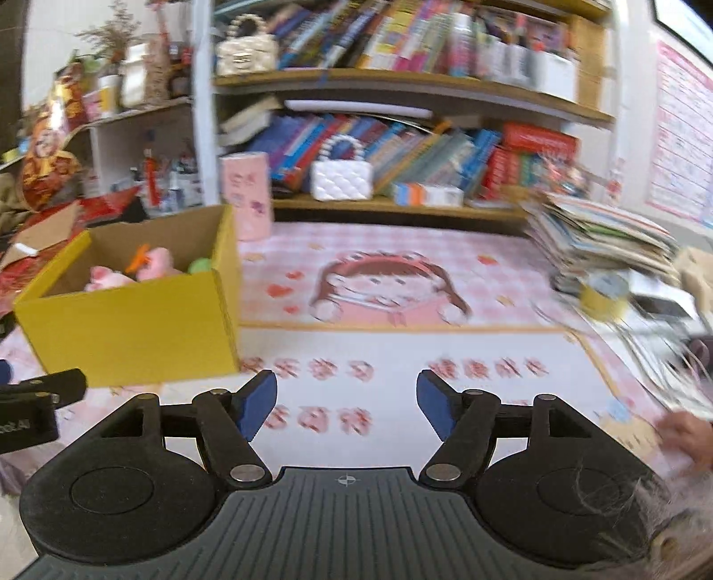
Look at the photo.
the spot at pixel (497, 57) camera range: 47.7 cm
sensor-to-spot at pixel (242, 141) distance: 65.4 cm
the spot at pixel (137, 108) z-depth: 54.4 cm
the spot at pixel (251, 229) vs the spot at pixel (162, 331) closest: the spot at pixel (162, 331)
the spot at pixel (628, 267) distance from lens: 43.8 cm
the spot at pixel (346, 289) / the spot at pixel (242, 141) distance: 44.7 cm
